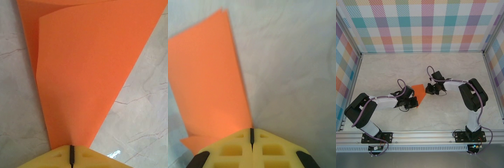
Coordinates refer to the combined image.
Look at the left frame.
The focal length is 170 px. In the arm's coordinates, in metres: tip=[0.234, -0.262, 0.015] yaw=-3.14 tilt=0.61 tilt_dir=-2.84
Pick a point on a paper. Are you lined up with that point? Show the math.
Paper: at (86, 64)
Where the gripper would land if lowered vertically: (69, 153)
Offset right in the picture: about 0.008 m
Offset up in the picture: about 0.049 m
Picture right, in the arm's axes = (cos(yaw), sin(yaw)) = (cos(-3.14), sin(-3.14)) = (-1.000, -0.002)
Picture up, in the arm's axes = (-sin(yaw), cos(yaw)) = (0.002, -1.000)
Move = offset right * picture right + offset up * picture up = 0.008 * (-1.000, -0.002) + 0.049 * (0.002, -1.000) = (-0.008, -0.049) m
Target = tip + move = (0.234, -0.262) + (-0.008, -0.049) = (0.226, -0.311) m
Distance to move = sqrt((-0.008)^2 + (-0.049)^2) = 0.050 m
Lined up (within 0.02 m)? 0.050 >= 0.02, so no
